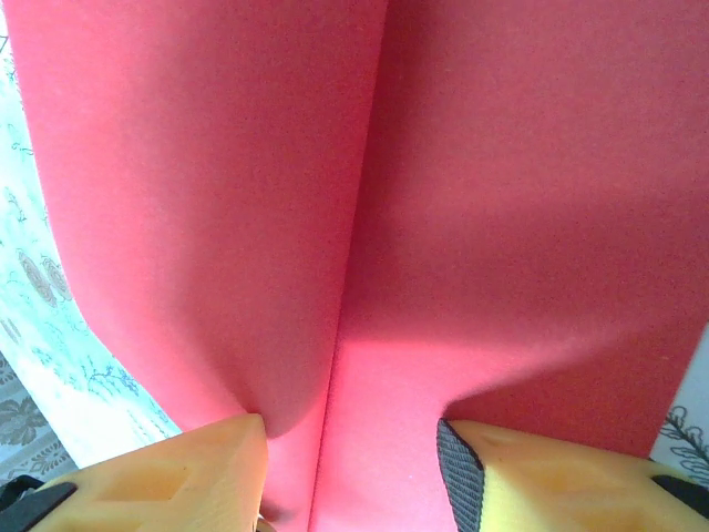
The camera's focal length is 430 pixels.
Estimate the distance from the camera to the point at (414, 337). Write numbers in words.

Three inches

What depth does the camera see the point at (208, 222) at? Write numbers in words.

Three inches

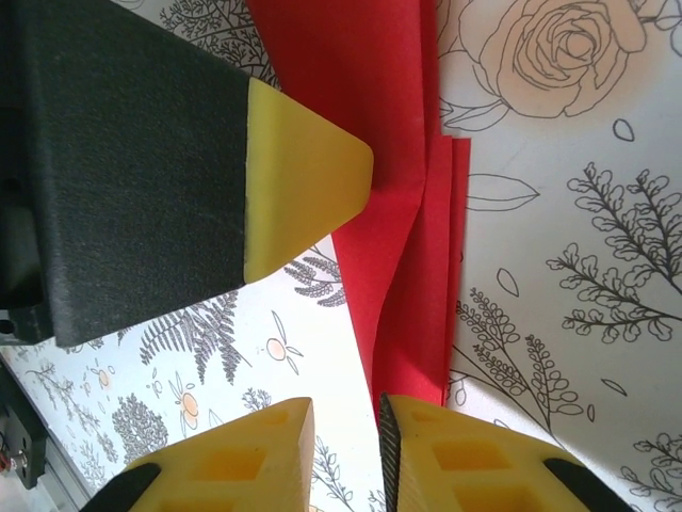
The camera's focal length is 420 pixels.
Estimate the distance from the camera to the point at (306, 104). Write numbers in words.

Four inches

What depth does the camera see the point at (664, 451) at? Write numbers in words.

Three inches

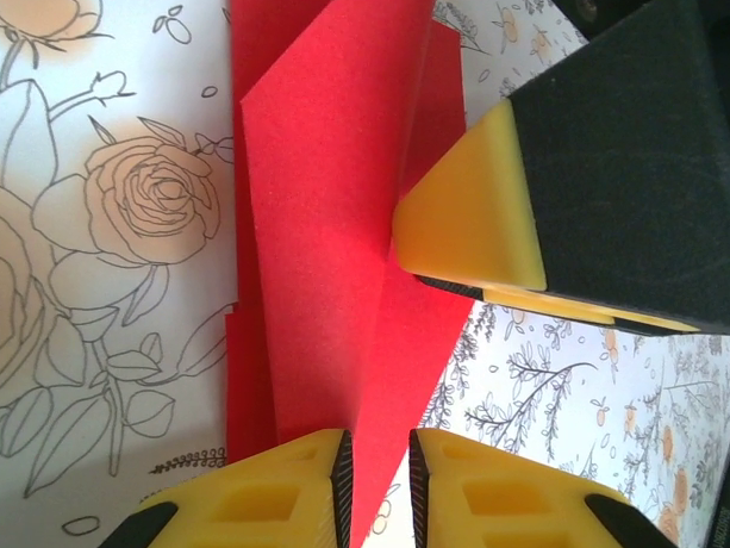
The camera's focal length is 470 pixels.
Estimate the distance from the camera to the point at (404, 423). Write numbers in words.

Five inches

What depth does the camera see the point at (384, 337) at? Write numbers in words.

Five inches

